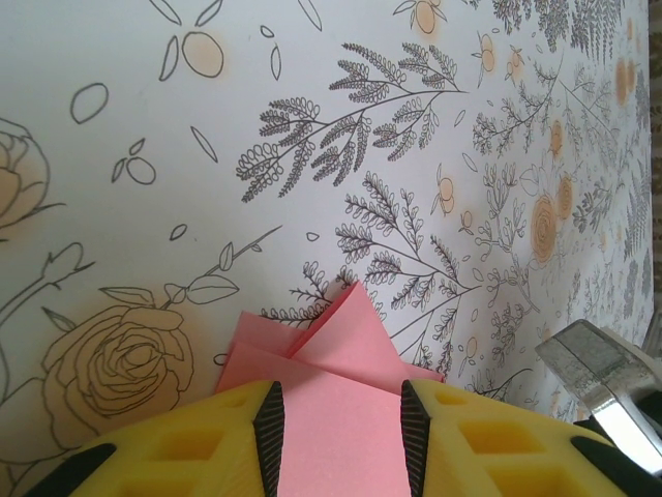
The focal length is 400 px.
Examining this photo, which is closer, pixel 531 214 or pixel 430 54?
pixel 430 54

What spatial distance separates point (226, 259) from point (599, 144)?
1.050ft

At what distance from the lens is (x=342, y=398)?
11.6 centimetres

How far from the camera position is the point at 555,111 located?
23.4 cm

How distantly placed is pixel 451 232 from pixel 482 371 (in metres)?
0.07

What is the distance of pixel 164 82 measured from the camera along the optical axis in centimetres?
7.9

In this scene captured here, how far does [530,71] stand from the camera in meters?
0.20

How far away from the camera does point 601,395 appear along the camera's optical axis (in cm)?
12.6

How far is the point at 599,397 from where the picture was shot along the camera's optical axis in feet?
0.41

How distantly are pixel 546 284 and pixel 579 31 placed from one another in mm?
167

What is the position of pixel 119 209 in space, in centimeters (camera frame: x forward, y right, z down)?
(7.4, -4.0, -0.7)

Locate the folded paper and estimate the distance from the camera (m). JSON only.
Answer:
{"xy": [341, 384], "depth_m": 0.116}

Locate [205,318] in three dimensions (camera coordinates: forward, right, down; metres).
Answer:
(0.087, -0.028, 0.015)

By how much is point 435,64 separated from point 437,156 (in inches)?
1.29

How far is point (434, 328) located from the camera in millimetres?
151

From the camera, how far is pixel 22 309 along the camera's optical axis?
6.5 cm

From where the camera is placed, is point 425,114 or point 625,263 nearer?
point 425,114

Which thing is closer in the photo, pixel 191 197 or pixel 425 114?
pixel 191 197
